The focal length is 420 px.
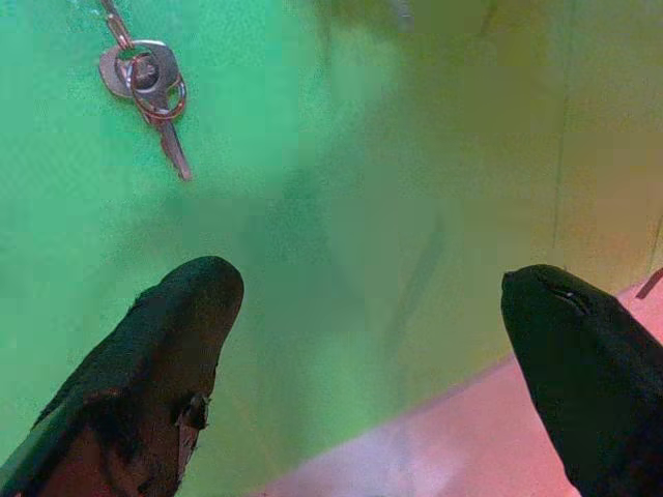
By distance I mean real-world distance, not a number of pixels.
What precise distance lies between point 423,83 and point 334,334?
0.490 feet

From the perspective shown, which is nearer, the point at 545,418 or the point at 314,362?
the point at 545,418

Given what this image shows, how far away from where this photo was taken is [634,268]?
36.9cm

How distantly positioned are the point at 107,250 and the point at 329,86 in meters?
0.118

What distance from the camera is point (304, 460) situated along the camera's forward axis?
312 mm

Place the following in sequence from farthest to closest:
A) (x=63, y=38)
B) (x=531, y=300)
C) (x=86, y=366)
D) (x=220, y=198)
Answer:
1. (x=220, y=198)
2. (x=63, y=38)
3. (x=531, y=300)
4. (x=86, y=366)

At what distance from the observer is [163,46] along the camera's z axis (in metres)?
0.151

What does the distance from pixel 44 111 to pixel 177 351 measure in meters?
0.126

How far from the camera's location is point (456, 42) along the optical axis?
0.640 ft

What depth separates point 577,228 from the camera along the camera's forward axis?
11.96 inches

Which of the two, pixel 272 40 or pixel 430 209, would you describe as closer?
pixel 272 40

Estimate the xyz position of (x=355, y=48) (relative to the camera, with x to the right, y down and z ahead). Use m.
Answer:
(0.009, -0.085, 0.179)

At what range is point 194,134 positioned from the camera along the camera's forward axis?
170 mm

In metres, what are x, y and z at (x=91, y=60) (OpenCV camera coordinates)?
(-0.084, -0.065, 0.145)

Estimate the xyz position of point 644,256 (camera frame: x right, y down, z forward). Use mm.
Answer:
(270, 8, 366)

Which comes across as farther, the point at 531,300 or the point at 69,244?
the point at 69,244

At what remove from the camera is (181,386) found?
0.234 feet

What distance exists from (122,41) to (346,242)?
13.3 cm

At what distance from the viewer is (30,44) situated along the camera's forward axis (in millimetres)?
137

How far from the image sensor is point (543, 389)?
0.080 meters

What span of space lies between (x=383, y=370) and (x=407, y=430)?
0.090 m

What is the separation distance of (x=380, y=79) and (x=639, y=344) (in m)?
0.156

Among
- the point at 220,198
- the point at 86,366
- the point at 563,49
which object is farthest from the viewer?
the point at 563,49
